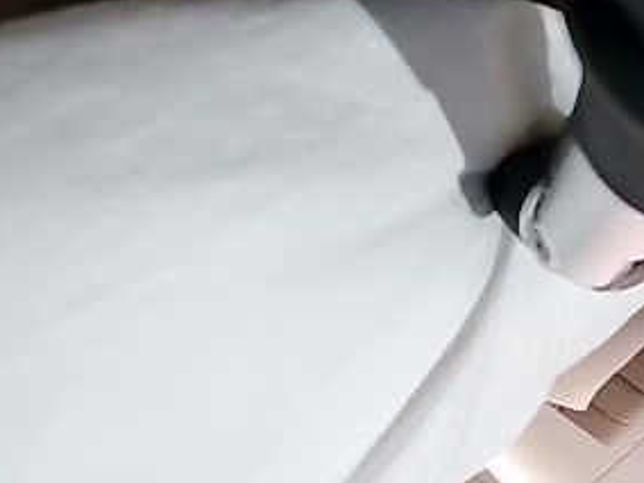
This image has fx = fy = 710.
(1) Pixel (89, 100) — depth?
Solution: 9 centimetres
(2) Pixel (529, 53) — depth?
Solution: 11 centimetres
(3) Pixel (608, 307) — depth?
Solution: 13 centimetres
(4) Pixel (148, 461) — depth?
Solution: 9 centimetres
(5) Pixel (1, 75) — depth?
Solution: 9 centimetres
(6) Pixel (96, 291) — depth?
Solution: 9 centimetres
